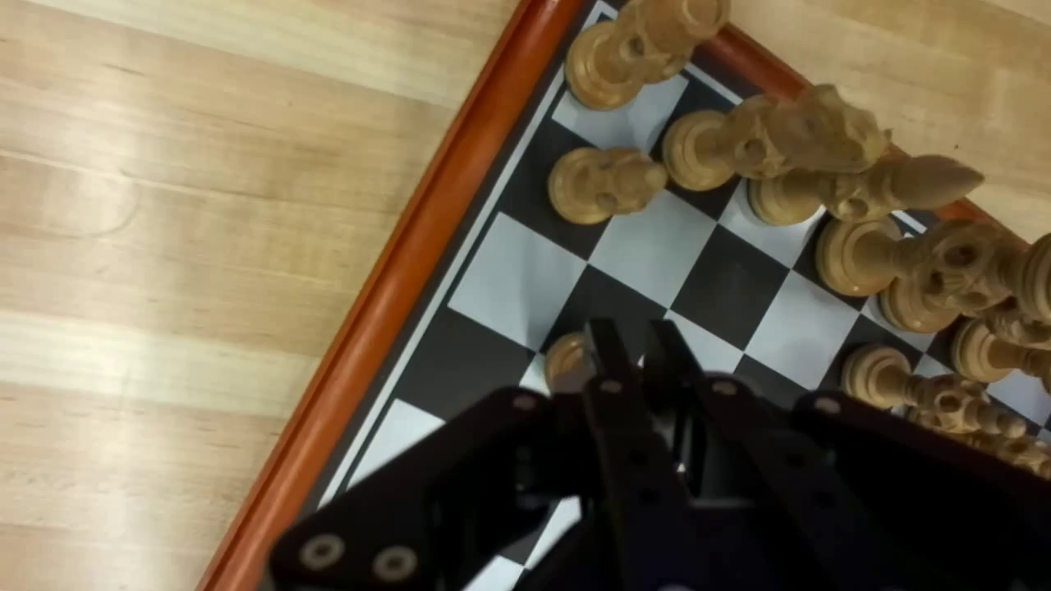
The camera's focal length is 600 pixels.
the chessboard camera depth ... 24.8 centimetres
